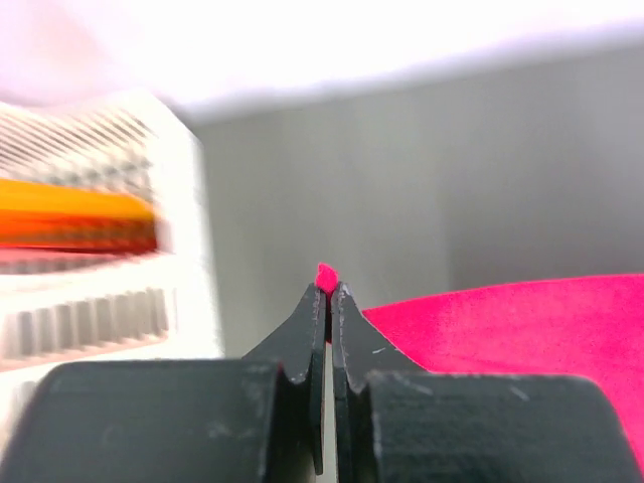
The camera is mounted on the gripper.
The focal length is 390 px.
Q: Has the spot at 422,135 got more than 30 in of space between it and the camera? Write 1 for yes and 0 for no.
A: 0
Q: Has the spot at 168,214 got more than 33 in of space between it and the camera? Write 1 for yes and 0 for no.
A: 0
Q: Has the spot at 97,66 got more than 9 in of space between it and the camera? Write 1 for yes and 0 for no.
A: 1
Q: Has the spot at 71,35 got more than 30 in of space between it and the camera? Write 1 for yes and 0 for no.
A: 0
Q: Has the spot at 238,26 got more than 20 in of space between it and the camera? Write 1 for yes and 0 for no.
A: 0
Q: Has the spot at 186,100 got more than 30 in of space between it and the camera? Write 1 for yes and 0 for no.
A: 0
